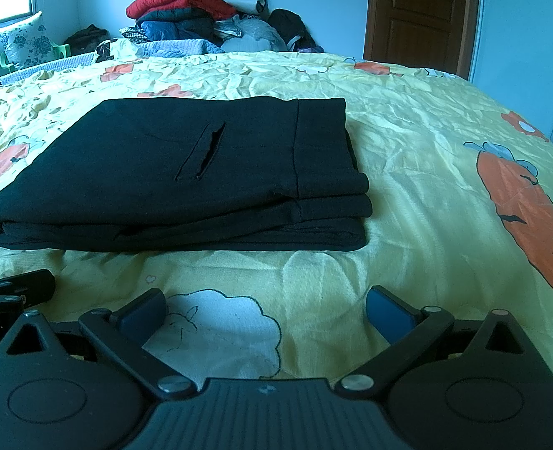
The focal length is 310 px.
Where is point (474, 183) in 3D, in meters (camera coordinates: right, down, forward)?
(0.177, -0.036, 0.236)

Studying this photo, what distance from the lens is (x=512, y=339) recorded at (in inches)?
2.55

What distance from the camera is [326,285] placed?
0.503 feet

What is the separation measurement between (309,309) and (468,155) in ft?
0.81

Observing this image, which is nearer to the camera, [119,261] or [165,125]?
[119,261]

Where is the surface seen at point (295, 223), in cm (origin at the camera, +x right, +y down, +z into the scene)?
(1.1, -0.1, 17.4)

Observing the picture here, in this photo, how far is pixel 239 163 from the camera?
0.656ft

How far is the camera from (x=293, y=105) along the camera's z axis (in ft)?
0.84

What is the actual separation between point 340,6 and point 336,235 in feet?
8.08

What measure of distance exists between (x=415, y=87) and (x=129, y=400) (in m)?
0.56

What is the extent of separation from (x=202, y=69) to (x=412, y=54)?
7.025 ft

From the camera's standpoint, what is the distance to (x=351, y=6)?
1.92 meters

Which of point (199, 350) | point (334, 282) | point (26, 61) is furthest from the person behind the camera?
point (26, 61)

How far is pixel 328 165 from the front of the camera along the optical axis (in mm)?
197

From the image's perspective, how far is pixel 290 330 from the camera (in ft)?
0.44

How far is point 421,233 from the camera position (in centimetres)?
18.1

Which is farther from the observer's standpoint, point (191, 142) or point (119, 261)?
point (191, 142)

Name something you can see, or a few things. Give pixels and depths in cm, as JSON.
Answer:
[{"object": "pocket slit", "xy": [203, 152], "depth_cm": 21.4}, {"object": "brown door", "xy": [420, 1], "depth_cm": 171.6}]
